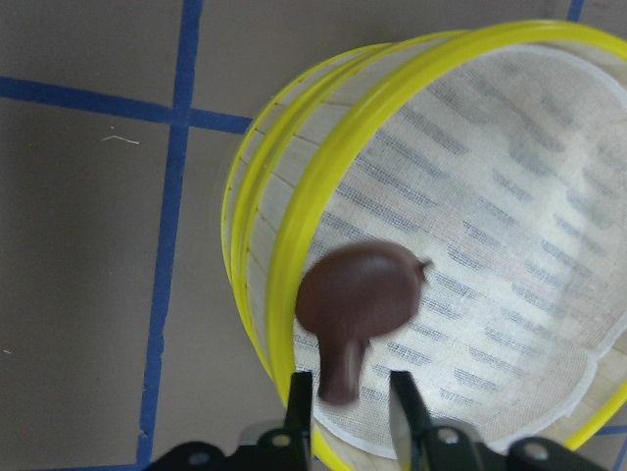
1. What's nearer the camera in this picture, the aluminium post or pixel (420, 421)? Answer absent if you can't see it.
absent
2. Locate the dark reddish-brown bun with one point. Answer absent if you can't see it.
(357, 294)
3. How far is pixel (408, 34) away from pixel (509, 162)?
111 millimetres
